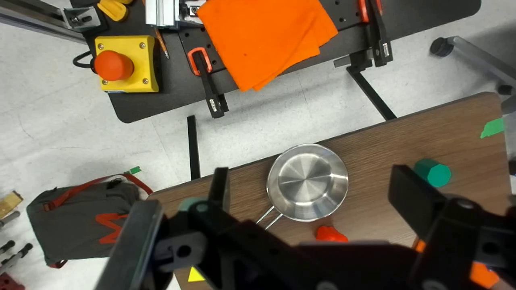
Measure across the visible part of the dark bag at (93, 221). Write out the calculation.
True span ≈ 28.2 cm
Opposite edges: (85, 183), (102, 257)
Apparent span = √((102 − 85)² + (257 − 183)²) = 76 px
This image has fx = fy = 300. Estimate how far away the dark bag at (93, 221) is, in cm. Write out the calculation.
Depth = focal length × true span ÷ apparent span = 300 × 28.2 ÷ 76 = 111.3 cm
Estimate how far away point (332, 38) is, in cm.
47.9
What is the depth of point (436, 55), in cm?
113.9
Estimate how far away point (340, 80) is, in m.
1.153
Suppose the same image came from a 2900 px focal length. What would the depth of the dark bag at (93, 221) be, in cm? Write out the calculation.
Depth = focal length × true span ÷ apparent span = 2900 × 28.2 ÷ 76 = 1076.1 cm
